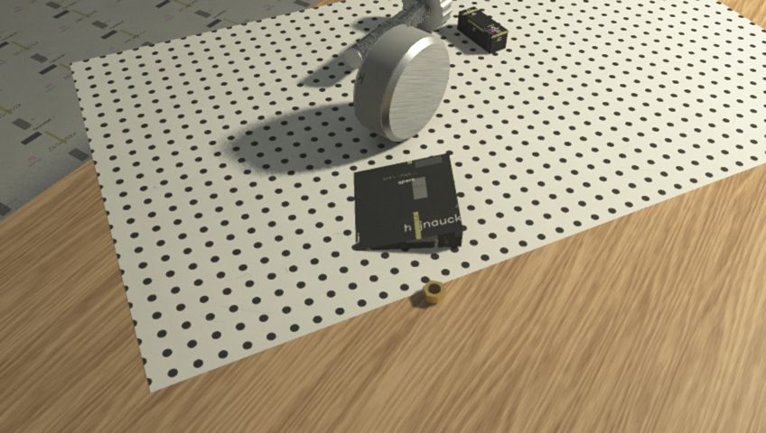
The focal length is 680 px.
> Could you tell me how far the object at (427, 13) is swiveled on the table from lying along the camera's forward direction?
about 37°
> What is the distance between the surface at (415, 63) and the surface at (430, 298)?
about 6.9 inches
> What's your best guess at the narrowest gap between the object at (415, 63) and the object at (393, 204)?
about 0.8 inches
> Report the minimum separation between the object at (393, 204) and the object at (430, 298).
about 1.3 inches
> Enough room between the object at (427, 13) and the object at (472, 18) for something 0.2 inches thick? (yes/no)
yes
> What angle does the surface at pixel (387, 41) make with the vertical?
about 74°
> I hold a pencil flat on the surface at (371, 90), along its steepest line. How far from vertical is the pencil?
about 23°
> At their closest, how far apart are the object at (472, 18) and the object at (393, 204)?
about 6.5 inches
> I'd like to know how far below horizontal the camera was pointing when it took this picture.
about 46°
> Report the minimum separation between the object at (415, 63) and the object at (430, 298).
about 5.1 inches
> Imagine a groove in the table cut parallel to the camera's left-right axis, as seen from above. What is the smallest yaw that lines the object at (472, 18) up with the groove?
about 58°
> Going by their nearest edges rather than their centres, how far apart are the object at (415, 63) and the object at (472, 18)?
about 3.8 inches
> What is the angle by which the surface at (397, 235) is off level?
about 13°
